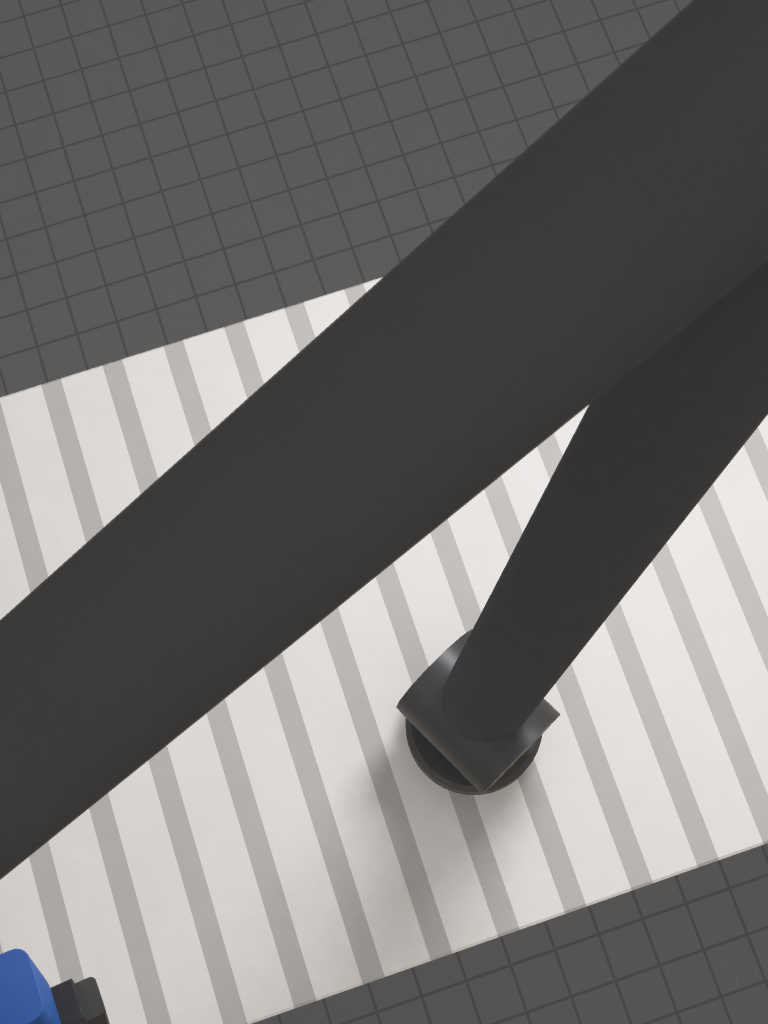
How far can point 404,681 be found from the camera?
1.063 metres

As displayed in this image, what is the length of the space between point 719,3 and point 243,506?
160 millimetres

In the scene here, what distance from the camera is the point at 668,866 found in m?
1.024

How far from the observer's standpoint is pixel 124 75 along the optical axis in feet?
6.957

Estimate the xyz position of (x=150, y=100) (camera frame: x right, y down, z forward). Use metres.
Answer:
(-0.347, -0.611, 2.108)

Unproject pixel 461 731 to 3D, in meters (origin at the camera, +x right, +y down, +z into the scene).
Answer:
(0.050, 0.142, 0.921)

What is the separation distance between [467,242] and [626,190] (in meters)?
0.039

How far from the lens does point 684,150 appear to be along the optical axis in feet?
1.014

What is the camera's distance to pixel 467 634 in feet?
3.126

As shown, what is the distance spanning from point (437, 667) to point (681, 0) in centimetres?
154.2

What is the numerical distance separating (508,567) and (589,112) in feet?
1.327

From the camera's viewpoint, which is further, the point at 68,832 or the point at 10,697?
the point at 68,832

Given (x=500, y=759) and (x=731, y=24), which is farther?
(x=500, y=759)

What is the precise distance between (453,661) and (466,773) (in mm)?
77

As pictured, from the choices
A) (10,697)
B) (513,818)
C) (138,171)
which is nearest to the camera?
(10,697)

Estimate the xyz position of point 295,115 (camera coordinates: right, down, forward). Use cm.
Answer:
(-13.1, -58.6, 209.7)

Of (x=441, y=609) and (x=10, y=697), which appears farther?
(x=441, y=609)

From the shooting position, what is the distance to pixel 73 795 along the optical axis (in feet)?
1.283

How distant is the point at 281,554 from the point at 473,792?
693 millimetres

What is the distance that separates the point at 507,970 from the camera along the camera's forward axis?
1.769 m

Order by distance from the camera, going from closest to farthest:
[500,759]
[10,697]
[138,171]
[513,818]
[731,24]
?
[731,24] < [10,697] < [500,759] < [513,818] < [138,171]

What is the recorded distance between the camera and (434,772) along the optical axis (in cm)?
101.1

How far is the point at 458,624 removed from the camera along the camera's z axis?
1.074m
